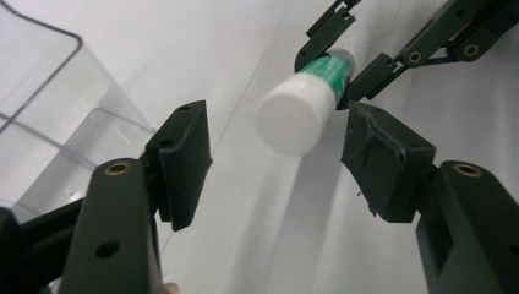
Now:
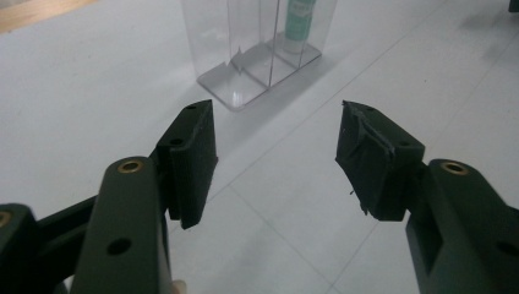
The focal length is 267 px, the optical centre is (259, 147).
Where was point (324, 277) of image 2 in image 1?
out of view
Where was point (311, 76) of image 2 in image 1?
hidden
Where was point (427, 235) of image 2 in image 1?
on the gripper
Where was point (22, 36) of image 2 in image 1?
out of view
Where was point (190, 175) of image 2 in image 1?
on the gripper
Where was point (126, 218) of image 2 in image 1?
on the gripper
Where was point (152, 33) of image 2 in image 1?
out of view
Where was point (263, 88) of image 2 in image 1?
hidden
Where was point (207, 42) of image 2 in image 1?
out of view
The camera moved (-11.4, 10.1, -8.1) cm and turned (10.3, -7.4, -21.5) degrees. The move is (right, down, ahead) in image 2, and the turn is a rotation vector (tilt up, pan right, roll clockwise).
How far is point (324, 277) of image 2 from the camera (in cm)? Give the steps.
Match in image 1: out of view, so can't triangulate
Estimated depth ~ 15.8 cm
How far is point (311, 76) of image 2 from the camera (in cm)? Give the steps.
Match in image 1: hidden, so can't triangulate
Estimated depth ~ 26.0 cm
